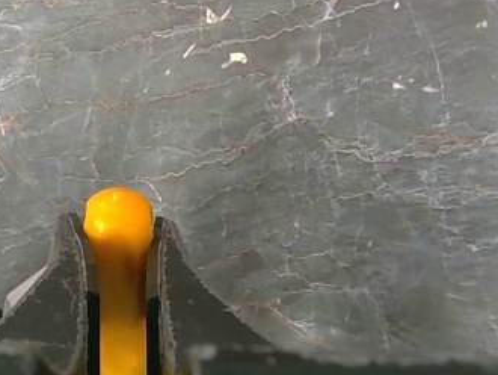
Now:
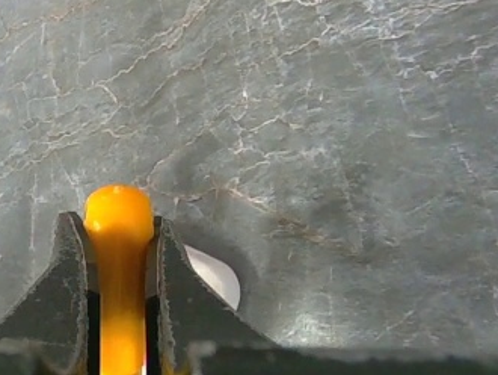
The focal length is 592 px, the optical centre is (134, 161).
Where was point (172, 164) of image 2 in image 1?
[213, 272]
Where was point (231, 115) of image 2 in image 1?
[280, 241]
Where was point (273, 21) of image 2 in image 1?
[332, 167]
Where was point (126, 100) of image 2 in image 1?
[171, 202]
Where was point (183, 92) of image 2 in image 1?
[233, 209]
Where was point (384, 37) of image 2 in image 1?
[433, 205]
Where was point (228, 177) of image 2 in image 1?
[270, 297]
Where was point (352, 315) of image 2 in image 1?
out of view
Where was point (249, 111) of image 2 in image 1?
[299, 240]
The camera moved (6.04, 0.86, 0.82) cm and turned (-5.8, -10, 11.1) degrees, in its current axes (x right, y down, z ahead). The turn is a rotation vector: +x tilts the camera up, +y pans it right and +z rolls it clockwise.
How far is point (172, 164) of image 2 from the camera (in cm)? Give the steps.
Match in image 1: (213, 272)
Lens distortion: small
Corrected for the turn = (213, 272) rotated by (5.8, 10, -11.1) degrees = (335, 187)
Parallax in x = 335 - 172 = 163 px
Pixels from centre = 335 - 134 = 201 px
Depth = (focal length × move right - pixels from centre × move ahead) / parallax = (592 × 6.04 - 201 × 0.82) / 163 = (3575.68 - 164.82) / 163 = 3410.86 / 163 = 20.9 cm
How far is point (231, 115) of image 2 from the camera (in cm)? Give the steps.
Match in image 1: (280, 241)
Lens distortion: small
Corrected for the turn = (280, 241) rotated by (5.8, 10, -11.1) degrees = (402, 142)
Parallax in x = 402 - 231 = 171 px
Pixels from centre = 402 - 134 = 268 px
Depth = (focal length × move right - pixels from centre × move ahead) / parallax = (592 × 6.04 - 268 × 0.82) / 171 = (3575.68 - 219.76) / 171 = 3355.92 / 171 = 19.6 cm
